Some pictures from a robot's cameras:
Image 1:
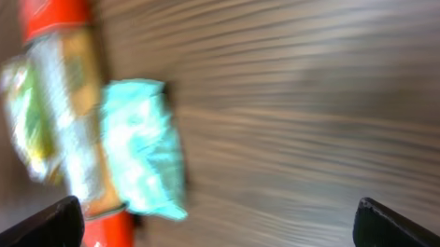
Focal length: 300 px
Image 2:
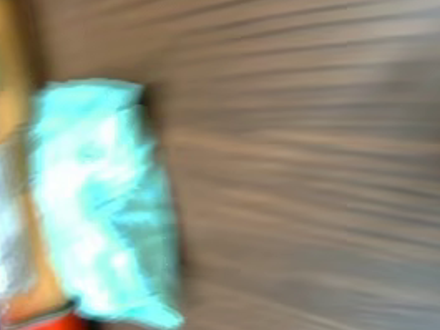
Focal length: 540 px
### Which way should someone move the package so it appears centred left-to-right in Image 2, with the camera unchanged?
right

